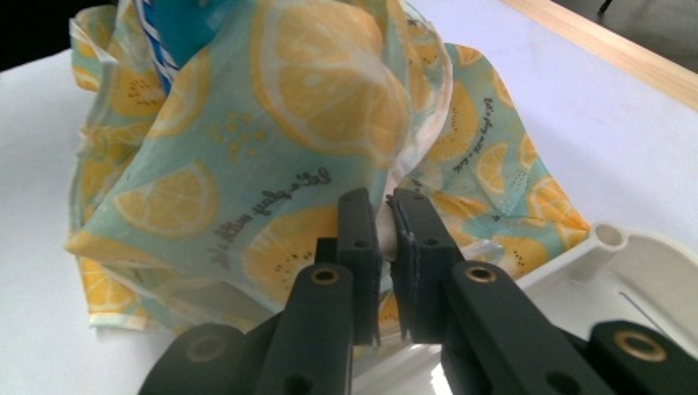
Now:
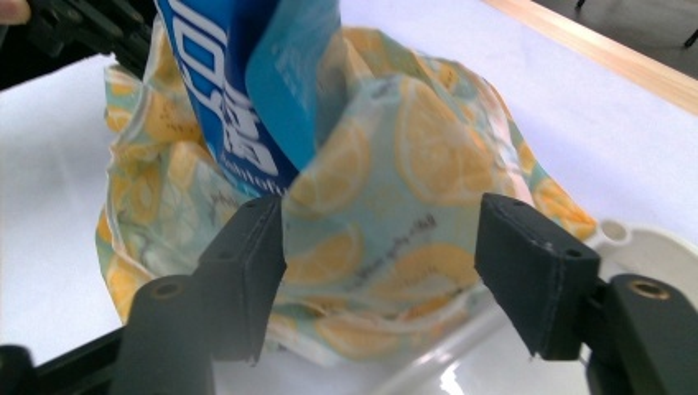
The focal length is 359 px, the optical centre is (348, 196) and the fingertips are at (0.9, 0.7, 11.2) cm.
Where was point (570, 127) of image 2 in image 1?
[574, 126]
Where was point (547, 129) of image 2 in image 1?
[550, 127]
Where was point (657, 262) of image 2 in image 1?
[656, 271]
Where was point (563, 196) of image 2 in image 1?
[562, 199]
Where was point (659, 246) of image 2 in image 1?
[658, 253]
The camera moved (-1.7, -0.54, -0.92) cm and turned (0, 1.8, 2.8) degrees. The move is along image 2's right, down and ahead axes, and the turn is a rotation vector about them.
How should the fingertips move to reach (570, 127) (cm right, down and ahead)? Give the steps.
In image 1: (574, 126)
Lens distortion: small
Corrected for the turn = (574, 126) rotated by (0, -1.8, -2.8) degrees = (555, 117)
Parallax in x = 555 - 570 = -15 px
Pixels from centre = 555 - 348 = 207 px
Depth = (focal length · move right - pixels from centre · move ahead) / parallax = (359 · (-1.7) - 207 · (-0.92)) / (-15) = (-610.3 - (-190.44)) / (-15) = -419.86 / (-15) = 28.0 cm
Right of the camera ≈ 17.5 cm
Down from the camera ≈ -5.5 cm
Offset = (right, down, depth) - fingertips = (17.5, -5.5, 28.0) - (0.9, 0.7, 11.2) = (16.6, -6.2, 16.8) cm
Between the fingers? no
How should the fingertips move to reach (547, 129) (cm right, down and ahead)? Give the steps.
In image 1: (550, 127)
Lens distortion: small
Corrected for the turn = (550, 127) rotated by (0, -1.8, -2.8) degrees = (532, 119)
Parallax in x = 532 - 547 = -15 px
Pixels from centre = 532 - 348 = 184 px
Depth = (focal length · move right - pixels from centre · move ahead) / parallax = (359 · (-1.7) - 184 · (-0.92)) / (-15) = (-610.3 - (-169.28)) / (-15) = -441.02 / (-15) = 29.4 cm
Right of the camera ≈ 16.4 cm
Down from the camera ≈ -5.6 cm
Offset = (right, down, depth) - fingertips = (16.4, -5.6, 29.4) - (0.9, 0.7, 11.2) = (15.5, -6.3, 18.2) cm
Between the fingers? no
